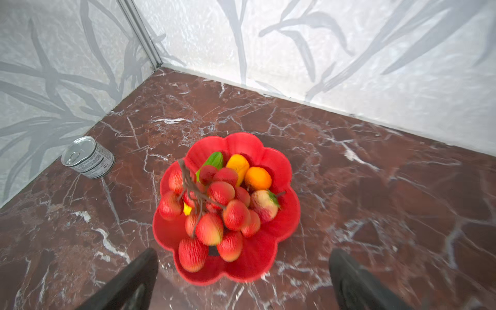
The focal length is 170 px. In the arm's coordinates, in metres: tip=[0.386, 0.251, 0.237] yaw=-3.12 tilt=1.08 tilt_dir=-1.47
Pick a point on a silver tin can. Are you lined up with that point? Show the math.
Silver tin can: at (87, 156)
Where the gripper would land if it went straight down: (258, 273)
Gap right in the image ≈ -0.358 m
Gap up in the image ≈ 0.204 m
Image right, in the arm's axes = (cos(yaw), sin(yaw)) = (cos(-3.12), sin(-3.12)) = (-1.000, -0.022)
Image up, in the arm's axes = (-sin(yaw), cos(yaw)) = (0.022, -1.000)
Move = gap right · image right + gap up · image up = -0.358 · (-1.000, -0.022) + 0.204 · (0.022, -1.000) = (0.362, -0.196) m
Goal = tip + move = (0.386, 0.251) + (0.362, -0.196) = (0.748, 0.055) m
Length of the move = √(0.362² + (-0.196)²) = 0.412 m
Lined up (within 0.02 m)? 0.412 ≥ 0.02, so no
